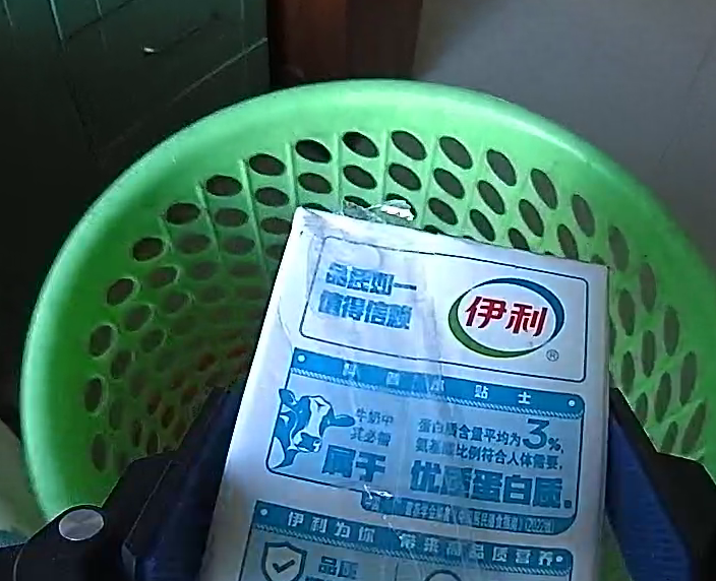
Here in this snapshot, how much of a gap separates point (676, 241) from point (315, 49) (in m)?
0.950

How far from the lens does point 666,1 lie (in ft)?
5.941

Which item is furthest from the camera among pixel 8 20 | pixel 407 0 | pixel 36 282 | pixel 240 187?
pixel 407 0

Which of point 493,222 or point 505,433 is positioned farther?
point 493,222

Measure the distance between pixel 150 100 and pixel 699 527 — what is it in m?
0.963

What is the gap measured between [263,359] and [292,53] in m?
1.095

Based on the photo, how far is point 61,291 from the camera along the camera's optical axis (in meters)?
0.213

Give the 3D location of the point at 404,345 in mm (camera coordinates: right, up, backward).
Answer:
(8, -9, -105)

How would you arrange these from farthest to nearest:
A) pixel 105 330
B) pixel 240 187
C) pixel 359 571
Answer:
pixel 240 187 > pixel 105 330 > pixel 359 571

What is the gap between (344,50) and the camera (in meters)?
1.053

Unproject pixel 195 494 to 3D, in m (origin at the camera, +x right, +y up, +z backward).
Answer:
(-0.024, -0.030, -0.088)

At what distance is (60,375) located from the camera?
0.659ft

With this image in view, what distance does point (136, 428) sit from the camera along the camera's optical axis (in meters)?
0.253

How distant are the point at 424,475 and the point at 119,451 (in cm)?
17.0

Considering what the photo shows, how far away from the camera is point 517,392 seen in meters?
0.101

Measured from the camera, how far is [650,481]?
0.080 meters

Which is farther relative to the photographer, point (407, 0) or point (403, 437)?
point (407, 0)

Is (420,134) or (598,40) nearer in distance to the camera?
(420,134)

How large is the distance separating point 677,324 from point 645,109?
57.12 inches

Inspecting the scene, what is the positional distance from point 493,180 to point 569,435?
8.71 inches

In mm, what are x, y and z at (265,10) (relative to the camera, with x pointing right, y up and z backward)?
(-174, 499, -1042)

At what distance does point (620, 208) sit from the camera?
261mm

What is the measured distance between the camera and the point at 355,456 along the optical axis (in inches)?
3.77
